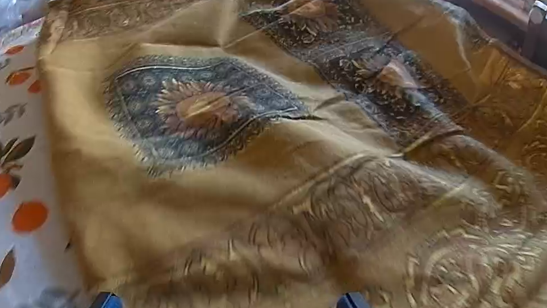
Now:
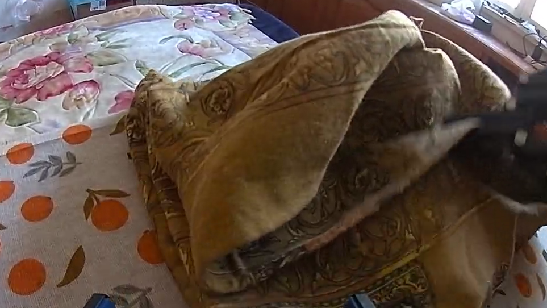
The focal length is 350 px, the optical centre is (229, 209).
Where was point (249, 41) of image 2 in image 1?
hidden
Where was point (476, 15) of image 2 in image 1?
out of view
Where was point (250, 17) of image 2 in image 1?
out of view
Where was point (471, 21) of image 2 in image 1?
out of view
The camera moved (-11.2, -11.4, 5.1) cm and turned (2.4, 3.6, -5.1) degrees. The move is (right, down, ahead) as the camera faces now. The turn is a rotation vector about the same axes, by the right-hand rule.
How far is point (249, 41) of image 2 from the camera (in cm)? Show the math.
Match in image 1: hidden, so can't triangulate
Depth ≈ 98.3 cm
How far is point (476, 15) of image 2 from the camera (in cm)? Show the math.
Match in image 1: out of view, so can't triangulate
Depth ≈ 99.0 cm
